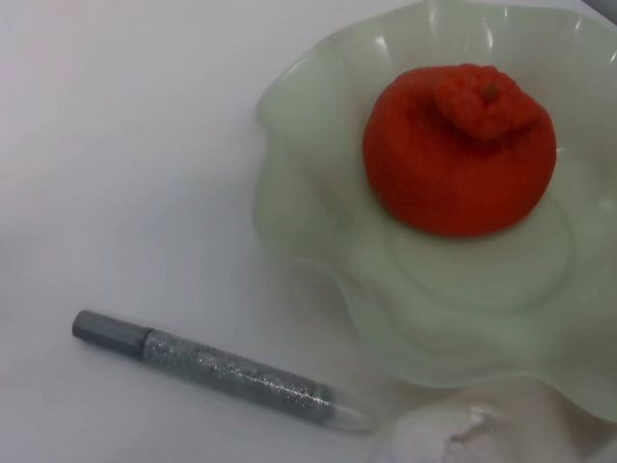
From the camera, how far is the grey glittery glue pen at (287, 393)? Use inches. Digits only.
9.0
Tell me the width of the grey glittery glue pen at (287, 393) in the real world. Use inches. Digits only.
0.6
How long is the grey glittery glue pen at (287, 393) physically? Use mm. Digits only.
129
